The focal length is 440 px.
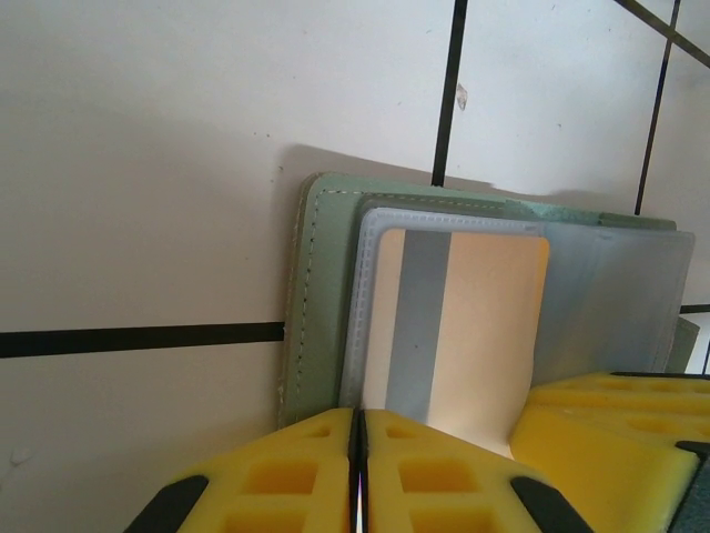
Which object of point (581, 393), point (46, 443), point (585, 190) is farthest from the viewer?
point (585, 190)

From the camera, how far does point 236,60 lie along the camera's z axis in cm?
7.6

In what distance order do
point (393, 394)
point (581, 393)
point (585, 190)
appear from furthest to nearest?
point (585, 190) > point (581, 393) > point (393, 394)

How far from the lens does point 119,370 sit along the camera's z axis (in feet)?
0.242

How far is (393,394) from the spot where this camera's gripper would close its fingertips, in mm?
10

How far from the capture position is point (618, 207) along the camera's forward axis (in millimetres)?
151

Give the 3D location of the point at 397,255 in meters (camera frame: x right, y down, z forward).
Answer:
(0.009, -0.003, 0.090)

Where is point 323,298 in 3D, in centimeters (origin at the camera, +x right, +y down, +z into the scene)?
(-0.6, 0.6, 8.7)

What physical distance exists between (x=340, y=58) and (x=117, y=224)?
0.170 ft

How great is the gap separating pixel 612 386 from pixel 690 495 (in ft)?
0.143

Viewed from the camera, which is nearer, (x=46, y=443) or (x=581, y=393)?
(x=46, y=443)

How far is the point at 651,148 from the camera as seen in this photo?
157mm

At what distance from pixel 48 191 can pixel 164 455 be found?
0.050 meters

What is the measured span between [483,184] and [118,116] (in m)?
0.084

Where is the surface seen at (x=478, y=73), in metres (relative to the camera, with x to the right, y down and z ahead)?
(0.031, -0.048, 0.106)

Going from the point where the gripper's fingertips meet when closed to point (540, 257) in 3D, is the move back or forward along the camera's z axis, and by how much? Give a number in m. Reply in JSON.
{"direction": "forward", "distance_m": 0.021}

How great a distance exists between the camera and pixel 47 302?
67 mm

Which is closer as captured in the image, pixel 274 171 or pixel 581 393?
pixel 274 171

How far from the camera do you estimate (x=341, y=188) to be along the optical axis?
0.086 meters

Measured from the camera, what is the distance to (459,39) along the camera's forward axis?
101 millimetres

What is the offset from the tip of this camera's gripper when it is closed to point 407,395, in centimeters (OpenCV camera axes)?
(1.1, -0.6, 0.4)

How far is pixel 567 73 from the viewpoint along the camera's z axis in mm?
125

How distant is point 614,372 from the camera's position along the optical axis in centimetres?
13.9

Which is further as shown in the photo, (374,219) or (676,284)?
(676,284)

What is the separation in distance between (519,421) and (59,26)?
0.129 m

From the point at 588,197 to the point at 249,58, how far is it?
0.375ft

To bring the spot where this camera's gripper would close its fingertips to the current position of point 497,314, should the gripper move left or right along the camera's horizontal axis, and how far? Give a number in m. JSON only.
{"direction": "right", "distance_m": 0.034}
